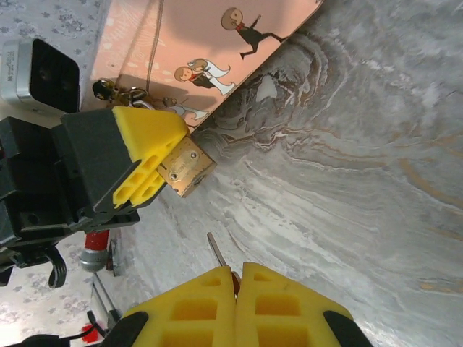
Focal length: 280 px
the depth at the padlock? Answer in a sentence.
The padlock sits about 17.0 centimeters away.

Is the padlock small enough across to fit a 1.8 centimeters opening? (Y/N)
N

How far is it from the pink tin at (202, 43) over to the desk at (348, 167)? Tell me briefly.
roughly 10.2 centimeters

